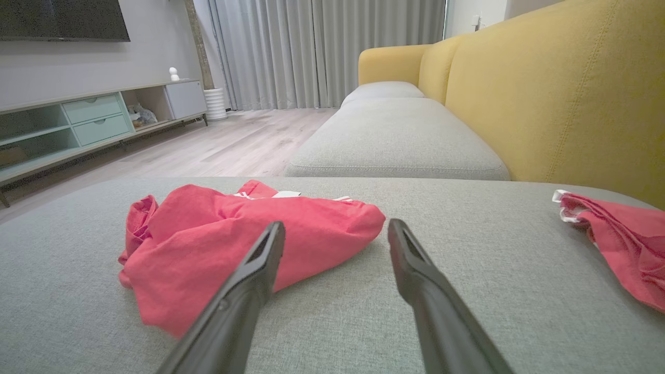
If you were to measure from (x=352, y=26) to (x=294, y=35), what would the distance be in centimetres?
74.7

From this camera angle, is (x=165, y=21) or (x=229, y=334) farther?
(x=165, y=21)

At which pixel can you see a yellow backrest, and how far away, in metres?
(571, 93), 0.452 metres

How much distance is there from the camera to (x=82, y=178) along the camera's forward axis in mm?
1658

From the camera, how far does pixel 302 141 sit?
82.84 inches

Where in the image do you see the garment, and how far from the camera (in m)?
(234, 244), 0.195 m

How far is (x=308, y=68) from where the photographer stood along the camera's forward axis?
3.40 meters

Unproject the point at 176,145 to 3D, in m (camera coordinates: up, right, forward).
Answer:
(0.558, -1.380, 2.239)

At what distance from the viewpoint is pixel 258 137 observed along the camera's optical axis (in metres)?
2.31

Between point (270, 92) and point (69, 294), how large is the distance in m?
3.85

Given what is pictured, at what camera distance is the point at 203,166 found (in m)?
1.70

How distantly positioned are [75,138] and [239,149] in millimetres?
1051

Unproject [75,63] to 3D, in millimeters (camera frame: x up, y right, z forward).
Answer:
(1117, -1985, 1857)

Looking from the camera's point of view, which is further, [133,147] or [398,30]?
[398,30]

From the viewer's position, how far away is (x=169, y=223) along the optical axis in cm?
21.4

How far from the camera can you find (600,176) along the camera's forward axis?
478mm

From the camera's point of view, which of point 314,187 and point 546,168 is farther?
point 546,168

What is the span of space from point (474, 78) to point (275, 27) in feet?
10.43

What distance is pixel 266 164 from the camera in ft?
5.42
